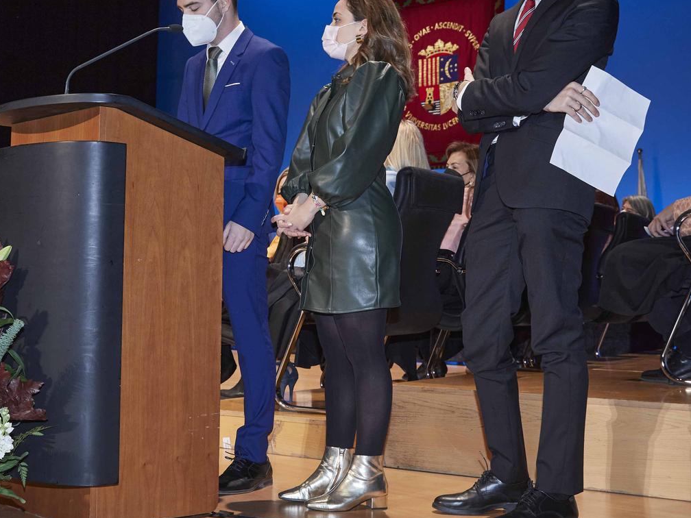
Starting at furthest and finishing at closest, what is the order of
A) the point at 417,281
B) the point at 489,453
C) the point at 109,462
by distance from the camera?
1. the point at 417,281
2. the point at 489,453
3. the point at 109,462

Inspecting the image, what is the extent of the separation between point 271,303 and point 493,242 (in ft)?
4.83

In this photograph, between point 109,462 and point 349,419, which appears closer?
point 109,462

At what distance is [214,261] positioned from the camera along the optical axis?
248 centimetres

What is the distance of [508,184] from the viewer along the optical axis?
7.90 feet

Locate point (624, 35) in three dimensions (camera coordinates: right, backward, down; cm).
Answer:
(208, -806, -168)

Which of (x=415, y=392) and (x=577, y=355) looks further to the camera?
(x=415, y=392)

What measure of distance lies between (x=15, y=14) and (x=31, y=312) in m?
11.0

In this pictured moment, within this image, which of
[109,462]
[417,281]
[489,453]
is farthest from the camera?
[417,281]

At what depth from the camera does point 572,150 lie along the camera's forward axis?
91.5 inches

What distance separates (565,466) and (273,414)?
2.73 feet

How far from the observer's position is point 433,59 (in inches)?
356

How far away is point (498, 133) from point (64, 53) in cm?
1082

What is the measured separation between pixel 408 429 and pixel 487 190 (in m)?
1.11

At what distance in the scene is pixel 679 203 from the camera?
3721 mm

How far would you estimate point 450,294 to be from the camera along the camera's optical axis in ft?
12.8

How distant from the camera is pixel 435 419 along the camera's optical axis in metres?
3.29

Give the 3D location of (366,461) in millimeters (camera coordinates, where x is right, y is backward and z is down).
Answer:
(45, -2502, 471)

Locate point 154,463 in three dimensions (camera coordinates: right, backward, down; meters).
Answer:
(-0.42, -2.30, 0.45)

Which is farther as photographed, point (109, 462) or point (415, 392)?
point (415, 392)

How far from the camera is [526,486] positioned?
8.48 feet

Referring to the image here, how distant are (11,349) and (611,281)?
2123 mm

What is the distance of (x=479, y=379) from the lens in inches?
99.3
